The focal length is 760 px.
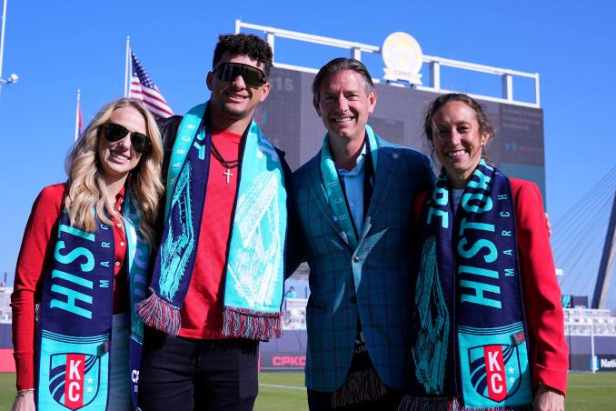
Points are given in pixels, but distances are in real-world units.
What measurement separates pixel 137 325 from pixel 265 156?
897 mm

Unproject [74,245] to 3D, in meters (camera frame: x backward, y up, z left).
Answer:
(-2.83, -0.15, 0.86)

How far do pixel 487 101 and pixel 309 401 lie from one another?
94.3 ft

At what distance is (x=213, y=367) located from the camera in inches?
115

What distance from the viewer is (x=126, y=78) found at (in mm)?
18752

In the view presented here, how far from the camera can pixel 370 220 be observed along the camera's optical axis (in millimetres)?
3053

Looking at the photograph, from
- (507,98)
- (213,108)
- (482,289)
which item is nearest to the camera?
(482,289)

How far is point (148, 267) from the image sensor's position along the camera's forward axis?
2.99 m

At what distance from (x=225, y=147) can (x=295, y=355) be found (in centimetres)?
2045

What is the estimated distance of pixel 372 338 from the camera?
2.94 meters

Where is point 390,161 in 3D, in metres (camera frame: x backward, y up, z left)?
(-3.21, 0.19, -0.35)

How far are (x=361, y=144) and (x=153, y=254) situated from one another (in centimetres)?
98

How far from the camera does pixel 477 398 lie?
8.84ft

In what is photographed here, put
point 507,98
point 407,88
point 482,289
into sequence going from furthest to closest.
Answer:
point 507,98 → point 407,88 → point 482,289

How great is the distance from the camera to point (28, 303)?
276 cm

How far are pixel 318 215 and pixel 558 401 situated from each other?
3.86 ft

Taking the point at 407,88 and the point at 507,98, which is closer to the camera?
the point at 407,88

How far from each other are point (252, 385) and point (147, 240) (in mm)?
698

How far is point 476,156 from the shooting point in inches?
118

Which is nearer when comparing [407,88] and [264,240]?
[264,240]

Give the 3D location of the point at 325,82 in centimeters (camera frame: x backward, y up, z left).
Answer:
(-319, 52, -7)

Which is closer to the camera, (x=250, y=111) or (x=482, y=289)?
(x=482, y=289)

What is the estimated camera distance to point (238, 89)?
3148mm
